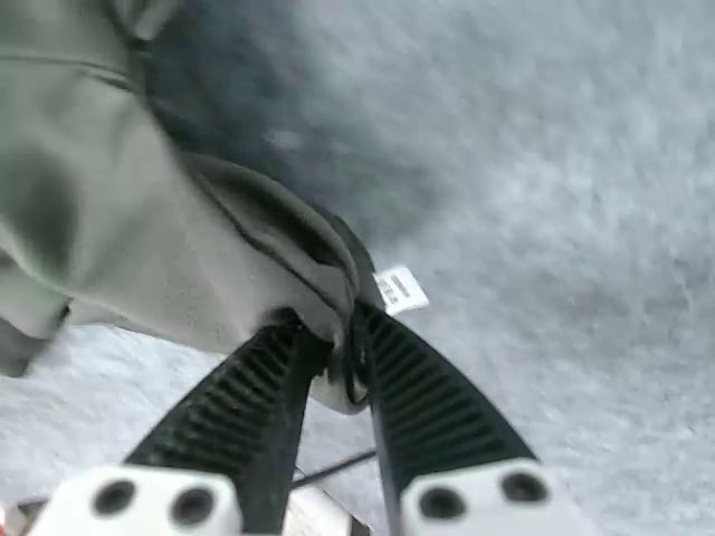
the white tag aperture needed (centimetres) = 1.5
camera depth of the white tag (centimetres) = 19.8
